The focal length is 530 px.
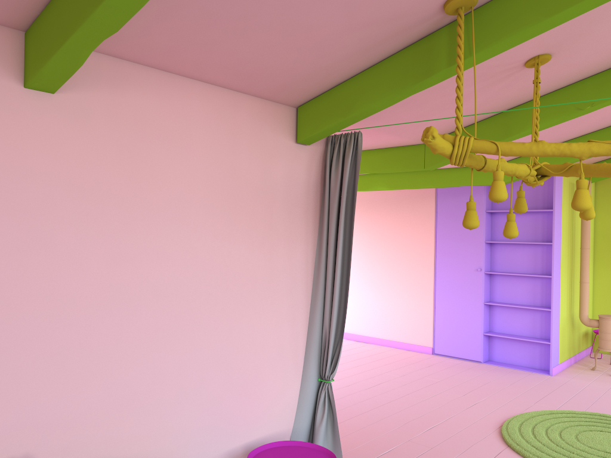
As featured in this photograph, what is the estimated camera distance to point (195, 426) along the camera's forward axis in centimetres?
347

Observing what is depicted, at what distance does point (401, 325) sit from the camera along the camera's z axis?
907 cm

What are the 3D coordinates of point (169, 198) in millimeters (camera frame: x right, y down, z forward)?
(-846, -230, 3299)

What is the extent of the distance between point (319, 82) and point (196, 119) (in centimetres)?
94

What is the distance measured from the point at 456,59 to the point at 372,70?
72cm

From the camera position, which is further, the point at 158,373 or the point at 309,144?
the point at 309,144

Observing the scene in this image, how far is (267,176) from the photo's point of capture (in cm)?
393

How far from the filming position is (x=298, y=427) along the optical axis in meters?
4.18

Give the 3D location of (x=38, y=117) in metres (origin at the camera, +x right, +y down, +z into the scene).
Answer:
(-1.36, -0.60, 2.70)

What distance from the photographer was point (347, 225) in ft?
14.1

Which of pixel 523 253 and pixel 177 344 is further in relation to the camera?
pixel 523 253

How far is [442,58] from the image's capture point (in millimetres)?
3322

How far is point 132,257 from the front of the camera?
3.11 m

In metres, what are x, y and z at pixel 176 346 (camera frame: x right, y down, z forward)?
(-0.82, 0.71, 3.36)

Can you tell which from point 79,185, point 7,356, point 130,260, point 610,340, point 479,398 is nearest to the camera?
point 7,356

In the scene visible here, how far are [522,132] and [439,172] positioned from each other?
2774 mm

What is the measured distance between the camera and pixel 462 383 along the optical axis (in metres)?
6.99

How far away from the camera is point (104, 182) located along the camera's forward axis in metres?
2.98

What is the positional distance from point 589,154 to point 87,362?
2.93 meters

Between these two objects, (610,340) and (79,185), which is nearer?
(79,185)

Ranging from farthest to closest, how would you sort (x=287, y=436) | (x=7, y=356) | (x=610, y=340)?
(x=610, y=340), (x=287, y=436), (x=7, y=356)

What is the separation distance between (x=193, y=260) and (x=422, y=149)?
3.18 meters

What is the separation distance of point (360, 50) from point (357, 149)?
3.23 ft
